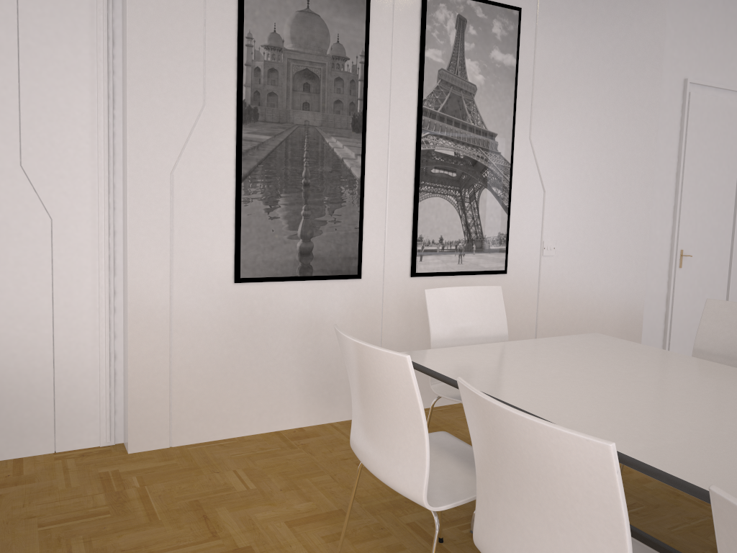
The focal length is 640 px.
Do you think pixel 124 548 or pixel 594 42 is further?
pixel 594 42

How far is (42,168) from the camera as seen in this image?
10.3ft

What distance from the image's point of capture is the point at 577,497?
4.20 ft

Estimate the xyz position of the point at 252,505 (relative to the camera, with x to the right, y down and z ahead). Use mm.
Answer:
(-511, 1066, 2804)

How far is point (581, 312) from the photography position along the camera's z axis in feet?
15.8

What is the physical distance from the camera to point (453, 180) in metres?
4.11

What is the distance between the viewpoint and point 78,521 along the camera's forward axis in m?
2.62

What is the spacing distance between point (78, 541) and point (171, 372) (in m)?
1.05

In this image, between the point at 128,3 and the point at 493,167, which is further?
the point at 493,167

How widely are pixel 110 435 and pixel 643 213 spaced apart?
412 centimetres

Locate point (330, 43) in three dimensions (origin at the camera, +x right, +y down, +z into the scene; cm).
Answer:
(-21, -124, 360)

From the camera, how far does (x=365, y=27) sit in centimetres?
370

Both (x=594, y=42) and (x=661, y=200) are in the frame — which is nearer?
(x=594, y=42)

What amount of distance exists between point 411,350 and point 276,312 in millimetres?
974

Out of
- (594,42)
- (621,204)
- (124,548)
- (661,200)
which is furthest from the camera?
(661,200)

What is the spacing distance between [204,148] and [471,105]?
1.76 meters

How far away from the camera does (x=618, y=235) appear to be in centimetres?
493

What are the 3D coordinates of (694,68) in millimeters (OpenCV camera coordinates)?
(2765, -1652, 5406)

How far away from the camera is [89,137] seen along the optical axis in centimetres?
322

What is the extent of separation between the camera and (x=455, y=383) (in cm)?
229

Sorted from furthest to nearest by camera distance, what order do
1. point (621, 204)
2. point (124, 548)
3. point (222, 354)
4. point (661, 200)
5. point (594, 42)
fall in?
1. point (661, 200)
2. point (621, 204)
3. point (594, 42)
4. point (222, 354)
5. point (124, 548)

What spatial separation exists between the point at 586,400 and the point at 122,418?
2477 mm

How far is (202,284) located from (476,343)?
4.83 ft
